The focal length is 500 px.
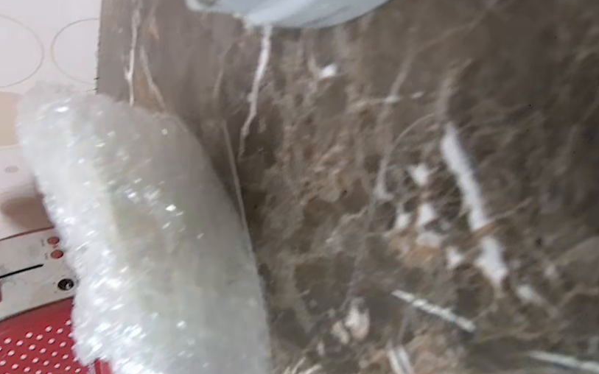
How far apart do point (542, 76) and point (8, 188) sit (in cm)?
75.6

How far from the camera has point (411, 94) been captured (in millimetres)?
139

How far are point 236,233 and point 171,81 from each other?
0.119 metres

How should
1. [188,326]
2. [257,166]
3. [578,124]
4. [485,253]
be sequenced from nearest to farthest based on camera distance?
[578,124] < [485,253] < [188,326] < [257,166]

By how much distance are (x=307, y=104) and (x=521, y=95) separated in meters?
0.085

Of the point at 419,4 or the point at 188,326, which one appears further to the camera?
the point at 188,326

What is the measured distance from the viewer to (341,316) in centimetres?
18.9

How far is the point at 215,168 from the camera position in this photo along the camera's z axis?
0.268 metres

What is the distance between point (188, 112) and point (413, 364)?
0.191 metres

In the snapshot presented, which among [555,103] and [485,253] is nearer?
[555,103]

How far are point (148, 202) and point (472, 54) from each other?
13.4 centimetres

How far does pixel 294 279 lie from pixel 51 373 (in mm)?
571

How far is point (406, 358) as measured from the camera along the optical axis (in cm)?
16.0

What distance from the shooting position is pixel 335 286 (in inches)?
7.38

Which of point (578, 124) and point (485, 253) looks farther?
point (485, 253)

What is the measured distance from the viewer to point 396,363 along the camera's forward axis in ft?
0.541

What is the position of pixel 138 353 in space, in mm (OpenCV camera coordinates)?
(-63, 61, 185)

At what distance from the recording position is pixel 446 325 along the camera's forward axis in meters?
0.142

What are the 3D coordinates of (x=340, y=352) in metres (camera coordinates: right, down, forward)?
(0.016, 0.061, 0.194)

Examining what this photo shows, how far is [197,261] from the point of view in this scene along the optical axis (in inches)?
8.12

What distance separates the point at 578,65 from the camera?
10.1 centimetres

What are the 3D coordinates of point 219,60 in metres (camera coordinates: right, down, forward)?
(-0.039, -0.056, 0.240)

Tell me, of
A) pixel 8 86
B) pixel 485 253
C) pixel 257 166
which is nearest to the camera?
pixel 485 253
